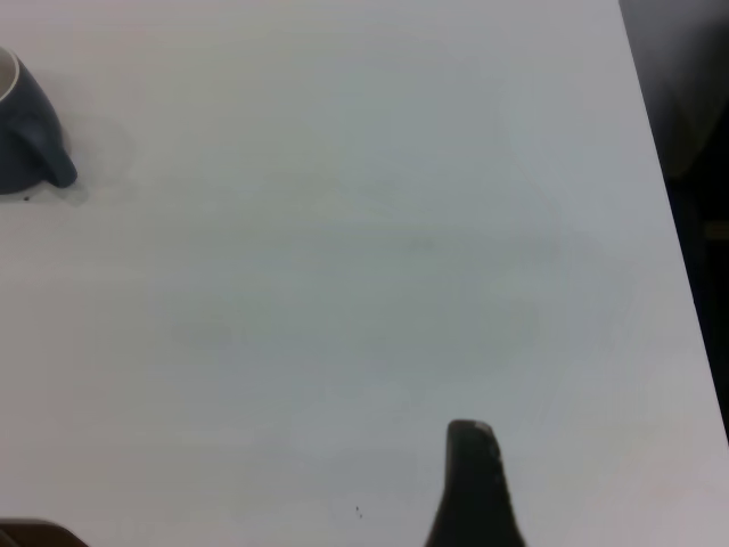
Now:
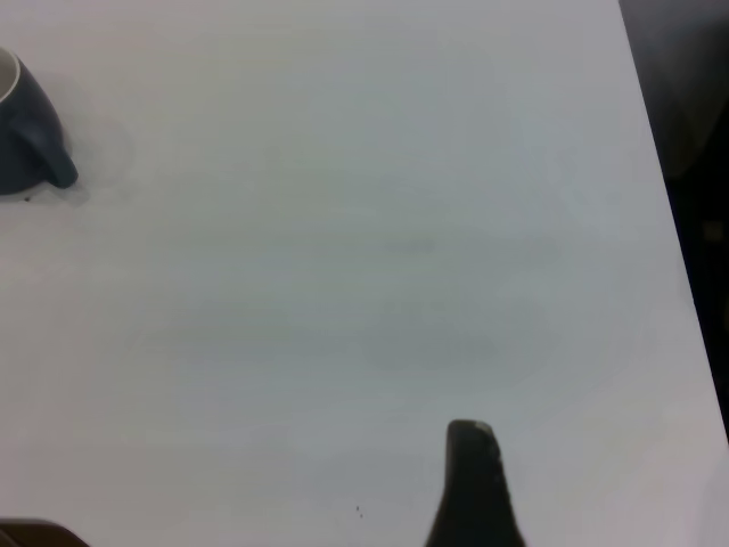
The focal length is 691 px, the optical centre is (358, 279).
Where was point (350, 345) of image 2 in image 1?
[349, 344]
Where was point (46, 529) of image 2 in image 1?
[44, 528]
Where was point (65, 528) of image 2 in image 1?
[64, 528]
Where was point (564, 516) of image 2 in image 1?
[563, 515]
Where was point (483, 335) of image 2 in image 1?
[482, 334]
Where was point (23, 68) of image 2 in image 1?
[22, 68]
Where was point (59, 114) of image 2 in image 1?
[59, 114]
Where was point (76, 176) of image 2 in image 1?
[76, 175]
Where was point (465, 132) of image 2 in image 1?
[464, 132]
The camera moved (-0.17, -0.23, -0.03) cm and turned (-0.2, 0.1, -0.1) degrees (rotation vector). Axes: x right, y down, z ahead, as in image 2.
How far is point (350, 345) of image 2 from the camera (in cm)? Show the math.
Match in image 1: (349, 344)
Lens distortion: small
With the camera's turn undone = (349, 344) rotated by (0.2, -0.1, 0.1) degrees = (348, 342)
Parallax in y = 342 - 345 = -3 px, too small to triangulate
Depth ~ 49.6 cm
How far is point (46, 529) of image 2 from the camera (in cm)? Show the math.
Match in image 1: (44, 528)
Lens distortion: small
With the camera's turn undone = (44, 528) rotated by (0.2, -0.1, 0.1) degrees = (43, 525)
Parallax in y = 525 - 529 = -4 px, too small to triangulate
Depth ~ 43.3 cm
